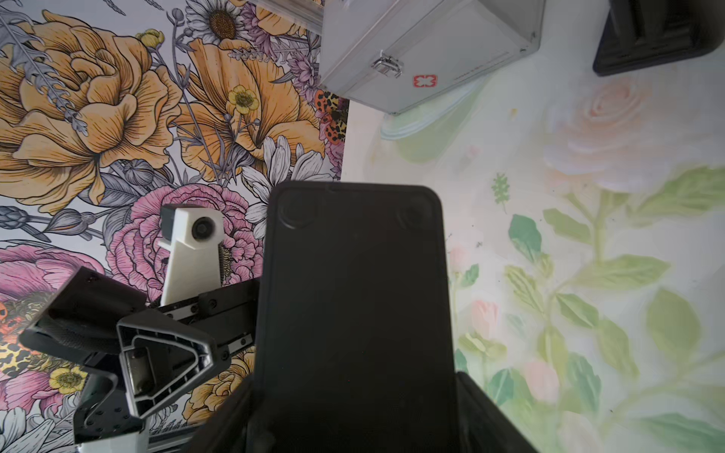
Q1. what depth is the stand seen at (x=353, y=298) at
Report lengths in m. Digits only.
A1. 0.086

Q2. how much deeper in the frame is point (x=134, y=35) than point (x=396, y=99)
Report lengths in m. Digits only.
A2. 0.066

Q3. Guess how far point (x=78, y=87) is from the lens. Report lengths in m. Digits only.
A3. 0.469

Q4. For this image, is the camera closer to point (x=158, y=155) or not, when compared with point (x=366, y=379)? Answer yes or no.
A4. No

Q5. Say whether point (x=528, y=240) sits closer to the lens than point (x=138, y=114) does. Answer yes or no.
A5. Yes

